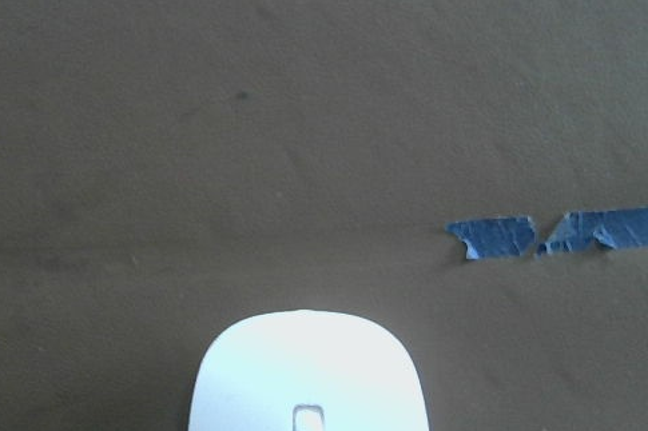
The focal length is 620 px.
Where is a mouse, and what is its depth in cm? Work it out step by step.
Position in the image: (309, 423)
Endpoints: (190, 414), (426, 414)
Size in the image = 426 - 190 = 236 px
True size ≈ 5.4 cm
Distance = focal length · true size / size in the image = 620 · 5.4 / 236 = 14.2 cm
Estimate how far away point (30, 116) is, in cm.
16.3
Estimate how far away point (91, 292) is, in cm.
16.3
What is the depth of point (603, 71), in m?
0.158
